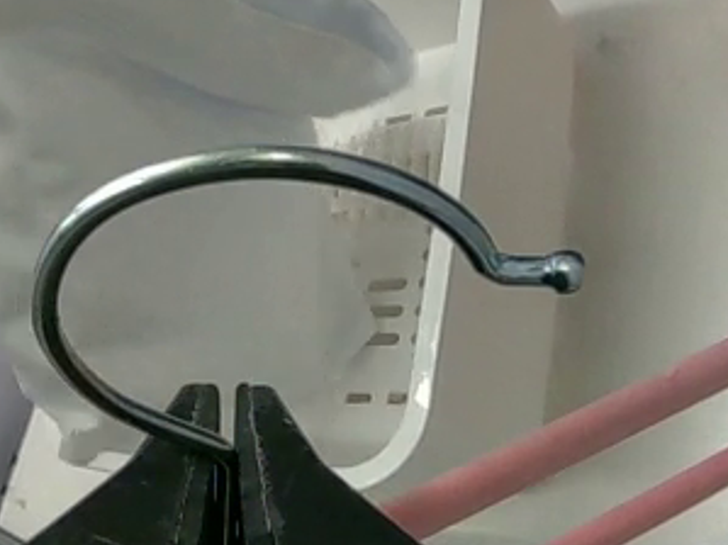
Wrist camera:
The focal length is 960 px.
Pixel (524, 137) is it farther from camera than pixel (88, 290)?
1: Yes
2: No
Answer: 1
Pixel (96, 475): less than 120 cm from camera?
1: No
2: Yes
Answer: 2
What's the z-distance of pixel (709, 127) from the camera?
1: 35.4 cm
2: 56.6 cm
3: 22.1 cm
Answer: 2
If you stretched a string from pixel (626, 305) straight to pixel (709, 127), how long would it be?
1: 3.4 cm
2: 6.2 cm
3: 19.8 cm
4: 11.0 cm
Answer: 4
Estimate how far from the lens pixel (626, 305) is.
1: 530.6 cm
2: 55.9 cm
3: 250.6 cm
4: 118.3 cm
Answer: 2
